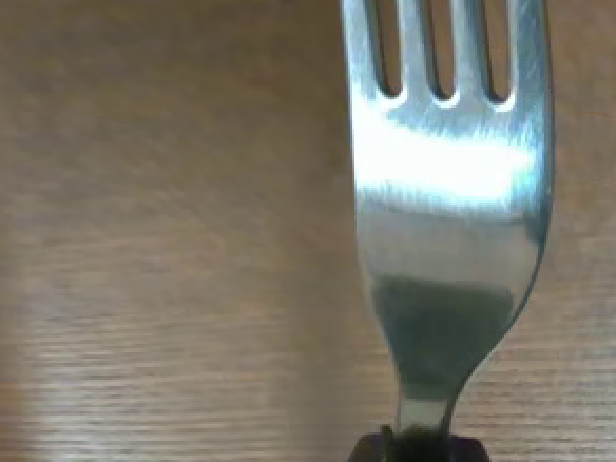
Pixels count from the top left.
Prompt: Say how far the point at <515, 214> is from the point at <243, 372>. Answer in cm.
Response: 10.6 centimeters

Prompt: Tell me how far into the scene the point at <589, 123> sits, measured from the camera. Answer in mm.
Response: 138 millimeters

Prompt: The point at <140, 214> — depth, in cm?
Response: 17.6 centimeters

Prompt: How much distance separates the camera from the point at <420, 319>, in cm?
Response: 8.9 centimeters

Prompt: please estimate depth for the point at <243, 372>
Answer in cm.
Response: 17.5 centimeters

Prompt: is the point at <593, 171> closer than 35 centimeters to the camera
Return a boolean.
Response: true

